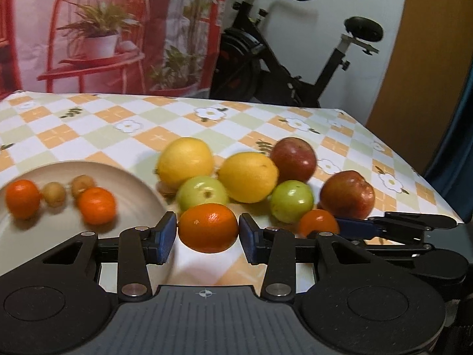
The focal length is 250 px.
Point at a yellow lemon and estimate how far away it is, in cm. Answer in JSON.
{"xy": [248, 175], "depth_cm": 24.0}
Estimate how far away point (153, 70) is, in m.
1.025
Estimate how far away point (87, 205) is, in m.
0.193
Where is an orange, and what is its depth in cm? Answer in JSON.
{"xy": [208, 227], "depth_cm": 13.9}
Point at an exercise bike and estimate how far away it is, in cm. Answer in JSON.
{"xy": [237, 78], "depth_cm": 137.0}
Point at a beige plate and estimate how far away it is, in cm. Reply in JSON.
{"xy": [6, 245], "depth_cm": 16.0}
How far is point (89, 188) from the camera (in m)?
0.209
